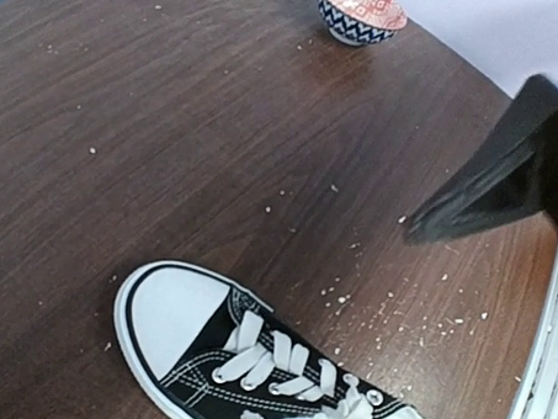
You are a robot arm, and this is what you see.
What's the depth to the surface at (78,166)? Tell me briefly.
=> Approximately 11.9 inches.
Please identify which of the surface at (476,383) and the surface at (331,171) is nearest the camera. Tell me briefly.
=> The surface at (476,383).
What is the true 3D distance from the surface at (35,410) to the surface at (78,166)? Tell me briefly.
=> About 7.3 inches.
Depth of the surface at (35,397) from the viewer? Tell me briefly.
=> Approximately 8.2 inches.
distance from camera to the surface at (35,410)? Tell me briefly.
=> 8.1 inches from the camera.
